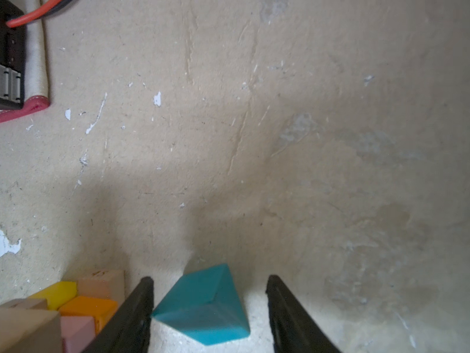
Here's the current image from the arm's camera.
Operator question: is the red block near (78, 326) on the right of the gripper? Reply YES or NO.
NO

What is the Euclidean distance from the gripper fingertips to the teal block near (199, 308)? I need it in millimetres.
14 mm

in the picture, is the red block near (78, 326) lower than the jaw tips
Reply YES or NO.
YES

